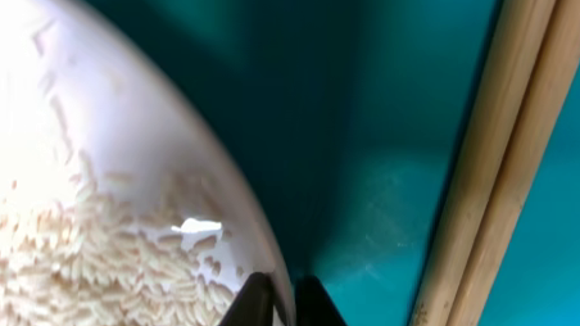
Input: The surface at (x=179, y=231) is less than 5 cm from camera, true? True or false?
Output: false
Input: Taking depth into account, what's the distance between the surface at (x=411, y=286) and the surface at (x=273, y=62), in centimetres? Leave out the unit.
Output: 6.4
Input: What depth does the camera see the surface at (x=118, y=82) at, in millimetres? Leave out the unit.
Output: 83
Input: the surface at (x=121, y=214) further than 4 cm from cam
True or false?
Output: true
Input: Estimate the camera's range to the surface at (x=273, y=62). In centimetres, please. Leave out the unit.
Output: 8.2
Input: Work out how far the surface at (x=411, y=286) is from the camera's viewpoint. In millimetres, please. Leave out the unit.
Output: 104
